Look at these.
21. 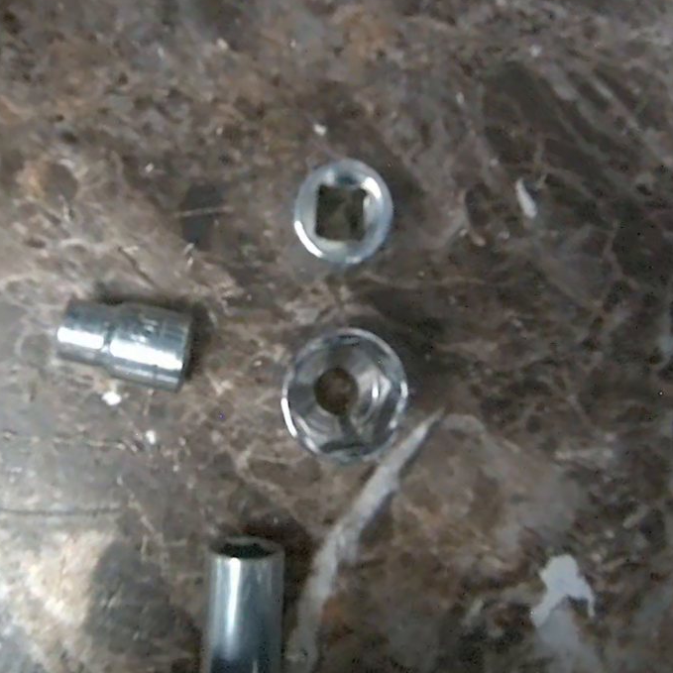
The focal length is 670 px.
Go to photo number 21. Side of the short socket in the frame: left.
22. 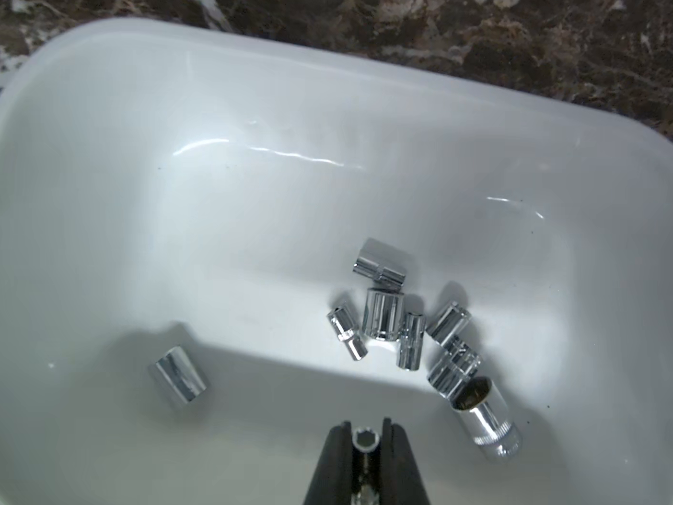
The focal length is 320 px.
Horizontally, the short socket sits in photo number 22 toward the right.
